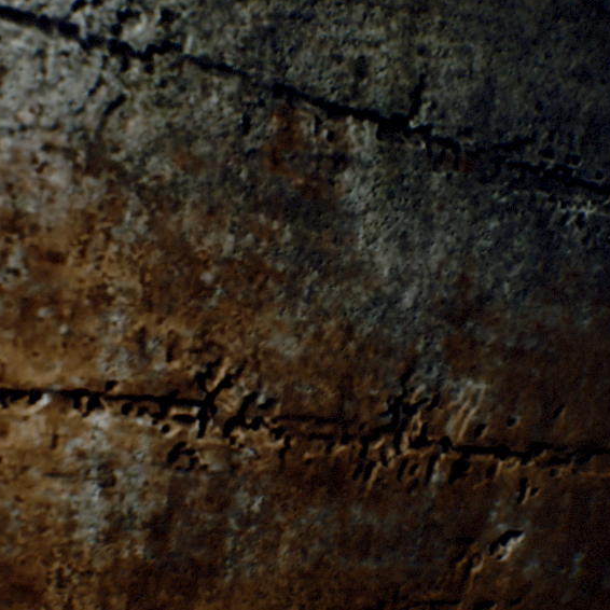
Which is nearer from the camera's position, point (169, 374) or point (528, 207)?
point (169, 374)

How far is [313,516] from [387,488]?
0.09m

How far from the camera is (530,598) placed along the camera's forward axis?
480mm

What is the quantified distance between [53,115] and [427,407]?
0.48 metres

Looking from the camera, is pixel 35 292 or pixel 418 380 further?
pixel 418 380

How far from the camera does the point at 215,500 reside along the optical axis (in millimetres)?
382

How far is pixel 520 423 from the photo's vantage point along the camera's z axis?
1.44ft

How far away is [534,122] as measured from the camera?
15.3 inches

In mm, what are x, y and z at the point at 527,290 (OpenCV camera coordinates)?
(271, -18, 415)

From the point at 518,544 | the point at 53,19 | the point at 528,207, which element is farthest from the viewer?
the point at 518,544

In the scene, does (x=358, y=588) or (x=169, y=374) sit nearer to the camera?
(x=169, y=374)

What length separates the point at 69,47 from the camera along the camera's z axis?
0.99ft

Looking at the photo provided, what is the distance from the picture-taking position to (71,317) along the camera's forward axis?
0.33m

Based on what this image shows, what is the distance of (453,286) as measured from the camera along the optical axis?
1.30ft

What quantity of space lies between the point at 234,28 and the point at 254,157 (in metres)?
0.12

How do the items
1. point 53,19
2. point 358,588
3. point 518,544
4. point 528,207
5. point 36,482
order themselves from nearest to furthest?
point 53,19 < point 36,482 < point 528,207 < point 358,588 < point 518,544

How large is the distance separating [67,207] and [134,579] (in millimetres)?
390

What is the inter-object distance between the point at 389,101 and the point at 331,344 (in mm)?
265

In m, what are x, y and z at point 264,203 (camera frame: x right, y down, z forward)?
(-0.04, -0.10, 0.35)

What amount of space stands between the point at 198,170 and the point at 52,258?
0.16 metres

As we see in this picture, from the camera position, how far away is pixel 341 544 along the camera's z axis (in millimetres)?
417

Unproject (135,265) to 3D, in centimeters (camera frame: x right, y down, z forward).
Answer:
(-16, -4, 34)

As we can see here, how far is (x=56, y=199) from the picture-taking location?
1.04 ft
